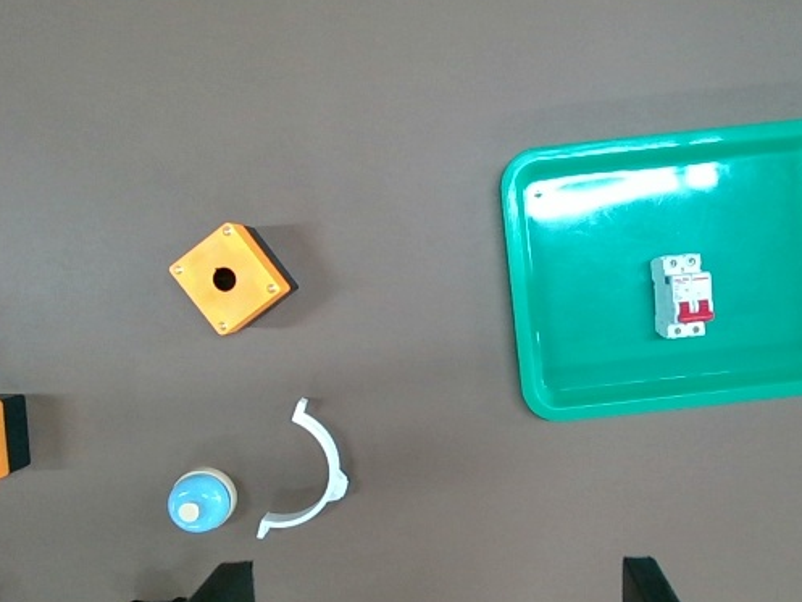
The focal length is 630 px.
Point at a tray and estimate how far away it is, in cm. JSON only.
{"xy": [746, 196], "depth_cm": 61.3}
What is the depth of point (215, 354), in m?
0.633
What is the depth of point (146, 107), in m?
0.603
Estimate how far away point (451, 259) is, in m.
0.622
